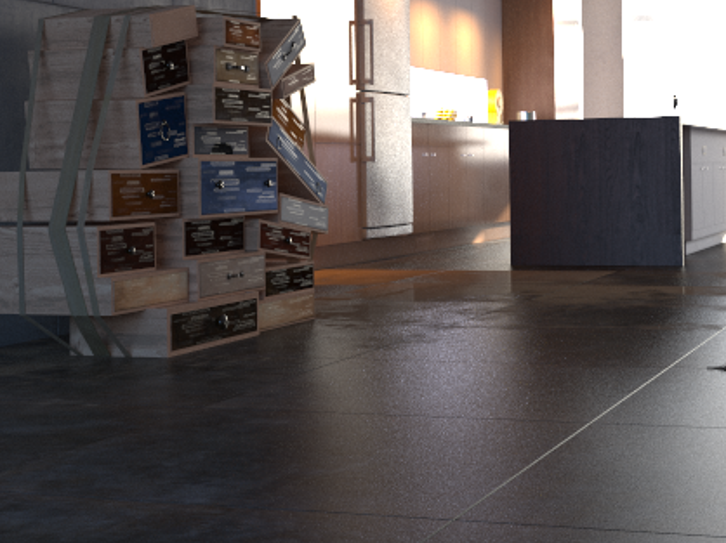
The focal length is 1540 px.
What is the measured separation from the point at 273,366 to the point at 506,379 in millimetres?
836

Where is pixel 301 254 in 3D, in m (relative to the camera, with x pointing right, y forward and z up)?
(-0.26, 6.63, 0.08)

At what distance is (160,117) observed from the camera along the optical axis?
18.4 feet

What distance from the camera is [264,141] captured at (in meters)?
6.32

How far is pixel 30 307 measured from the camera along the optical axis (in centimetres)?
533

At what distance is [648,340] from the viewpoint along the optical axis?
5621mm

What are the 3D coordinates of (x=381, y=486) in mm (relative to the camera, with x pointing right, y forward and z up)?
(38, 3144, -432)

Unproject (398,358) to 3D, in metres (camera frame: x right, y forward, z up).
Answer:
(0.12, 5.26, -0.29)

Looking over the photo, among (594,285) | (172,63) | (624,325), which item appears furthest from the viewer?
(594,285)

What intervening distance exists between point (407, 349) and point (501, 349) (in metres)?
0.33

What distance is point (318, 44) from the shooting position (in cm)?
992

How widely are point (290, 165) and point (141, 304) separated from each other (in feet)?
4.47

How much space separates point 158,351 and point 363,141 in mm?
5373

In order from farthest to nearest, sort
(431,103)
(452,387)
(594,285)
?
1. (431,103)
2. (594,285)
3. (452,387)

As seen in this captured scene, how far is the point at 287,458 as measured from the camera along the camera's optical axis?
347 cm

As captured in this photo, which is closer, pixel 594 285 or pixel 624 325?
pixel 624 325

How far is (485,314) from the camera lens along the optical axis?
6.75 meters

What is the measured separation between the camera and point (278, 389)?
4.57 m

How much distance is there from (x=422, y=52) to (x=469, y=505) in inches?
425

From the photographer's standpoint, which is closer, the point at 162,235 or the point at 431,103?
the point at 162,235

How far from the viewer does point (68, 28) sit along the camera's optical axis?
558 cm

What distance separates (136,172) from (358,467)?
238 centimetres
